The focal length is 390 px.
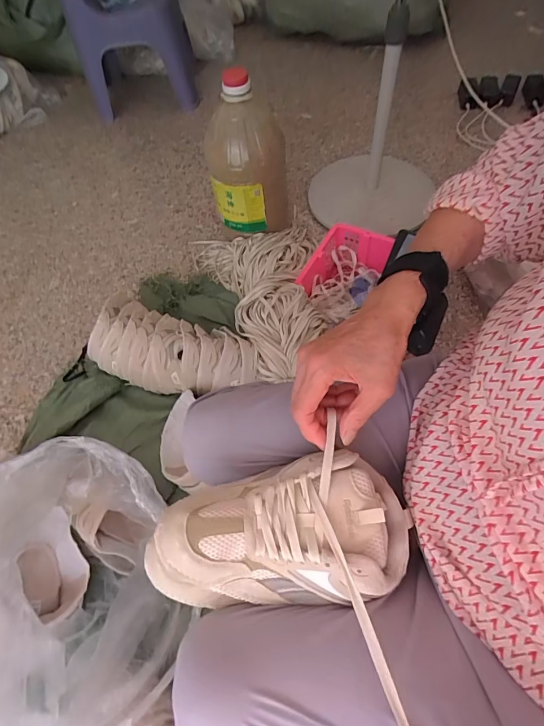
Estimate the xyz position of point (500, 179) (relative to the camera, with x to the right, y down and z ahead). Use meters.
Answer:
(0.214, -0.172, 0.365)

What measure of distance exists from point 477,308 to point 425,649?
0.923m

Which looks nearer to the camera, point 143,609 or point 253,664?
point 253,664

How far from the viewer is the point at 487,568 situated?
29.8 centimetres

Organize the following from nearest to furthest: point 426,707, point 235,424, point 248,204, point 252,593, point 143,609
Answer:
1. point 426,707
2. point 252,593
3. point 235,424
4. point 143,609
5. point 248,204

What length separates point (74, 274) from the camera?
3.685 ft

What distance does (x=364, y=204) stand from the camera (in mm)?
1362

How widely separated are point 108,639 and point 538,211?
0.692 meters

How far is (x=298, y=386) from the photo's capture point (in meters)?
0.337

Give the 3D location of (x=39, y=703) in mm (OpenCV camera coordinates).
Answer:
(-266, 389, 445)

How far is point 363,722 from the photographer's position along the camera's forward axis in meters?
0.289

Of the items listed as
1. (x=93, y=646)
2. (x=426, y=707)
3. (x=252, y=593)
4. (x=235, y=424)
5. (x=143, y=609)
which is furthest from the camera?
(x=143, y=609)

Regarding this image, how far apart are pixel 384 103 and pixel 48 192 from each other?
1123 millimetres

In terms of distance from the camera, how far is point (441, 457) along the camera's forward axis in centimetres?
34.8

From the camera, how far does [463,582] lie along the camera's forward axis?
306mm

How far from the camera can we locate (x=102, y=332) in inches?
34.39

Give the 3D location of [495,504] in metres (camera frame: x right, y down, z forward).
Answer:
(0.169, 0.107, 0.295)

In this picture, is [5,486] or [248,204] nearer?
[5,486]

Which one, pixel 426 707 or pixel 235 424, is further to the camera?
pixel 235 424

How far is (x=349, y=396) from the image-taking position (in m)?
0.367

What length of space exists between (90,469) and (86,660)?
0.254 m

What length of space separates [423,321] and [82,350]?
875mm

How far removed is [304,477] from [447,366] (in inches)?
7.31
